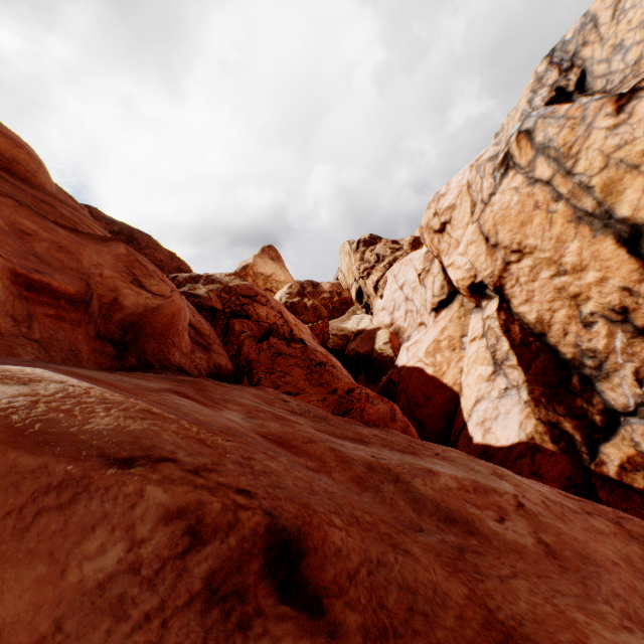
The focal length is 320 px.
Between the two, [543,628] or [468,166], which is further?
[468,166]

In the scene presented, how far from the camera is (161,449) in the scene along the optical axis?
217cm

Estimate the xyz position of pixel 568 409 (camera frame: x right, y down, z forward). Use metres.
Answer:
(10.83, 3.83, 14.17)

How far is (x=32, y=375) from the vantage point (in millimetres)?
2475

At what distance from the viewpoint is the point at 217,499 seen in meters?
1.93

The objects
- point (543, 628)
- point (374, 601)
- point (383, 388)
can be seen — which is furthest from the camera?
point (383, 388)

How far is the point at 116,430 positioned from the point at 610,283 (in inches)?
674

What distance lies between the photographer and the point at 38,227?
8.04 meters

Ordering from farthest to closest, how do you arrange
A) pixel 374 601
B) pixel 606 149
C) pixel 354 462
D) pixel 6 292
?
pixel 606 149, pixel 6 292, pixel 354 462, pixel 374 601

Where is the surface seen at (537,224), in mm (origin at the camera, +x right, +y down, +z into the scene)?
(9898, -4453, 14766)

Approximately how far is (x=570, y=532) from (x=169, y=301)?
10.5 meters

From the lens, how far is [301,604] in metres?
2.08

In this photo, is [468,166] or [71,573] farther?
[468,166]

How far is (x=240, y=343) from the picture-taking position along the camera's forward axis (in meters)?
17.4

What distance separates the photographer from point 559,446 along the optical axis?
13000mm

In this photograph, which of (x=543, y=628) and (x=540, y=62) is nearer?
(x=543, y=628)

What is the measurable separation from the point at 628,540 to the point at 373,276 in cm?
4373

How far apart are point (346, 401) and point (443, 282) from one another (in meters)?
14.2

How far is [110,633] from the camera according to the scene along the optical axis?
156cm

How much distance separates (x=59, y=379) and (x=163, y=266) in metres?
35.3

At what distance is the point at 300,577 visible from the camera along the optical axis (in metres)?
2.20

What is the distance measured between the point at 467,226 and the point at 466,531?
18780 millimetres

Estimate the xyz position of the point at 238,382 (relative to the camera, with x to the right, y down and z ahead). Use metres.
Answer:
(-3.65, 2.68, 14.16)
